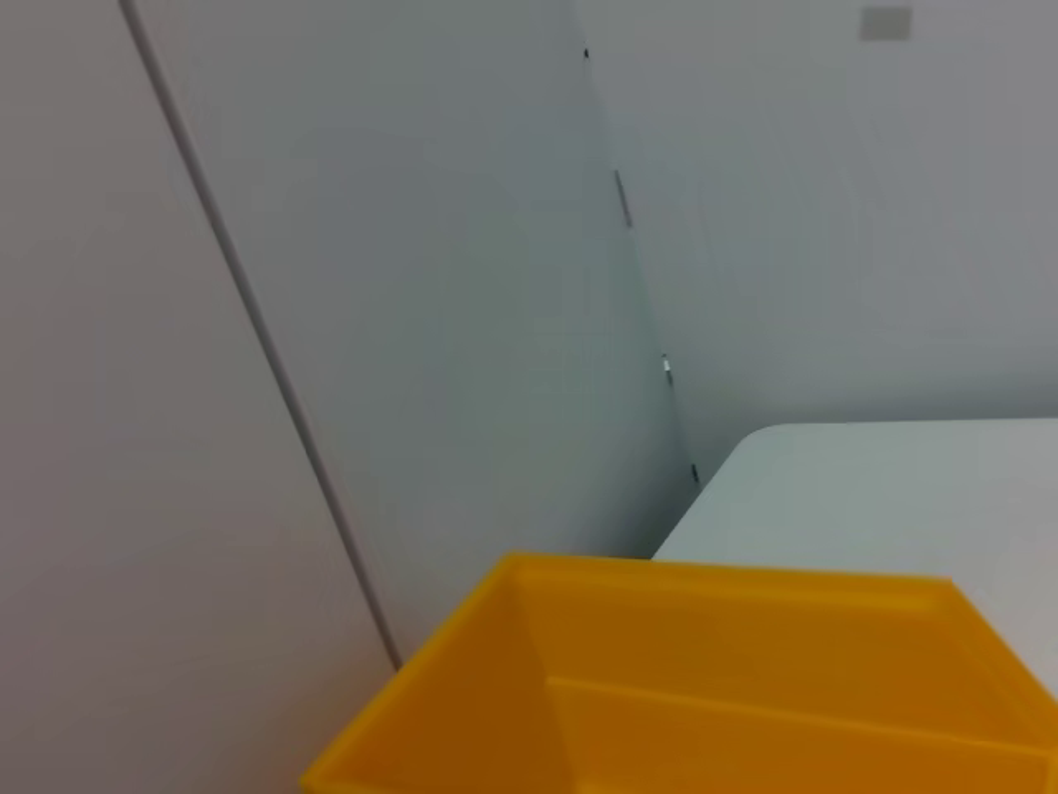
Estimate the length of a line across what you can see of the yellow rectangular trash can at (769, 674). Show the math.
Actual size: about 21.7 cm
Edge pixels: (399, 674), (1029, 674)
Size in pixels = 1029 - 399 = 630 px
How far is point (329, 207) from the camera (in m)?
0.45
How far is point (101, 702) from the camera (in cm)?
34.4
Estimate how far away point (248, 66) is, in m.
0.41
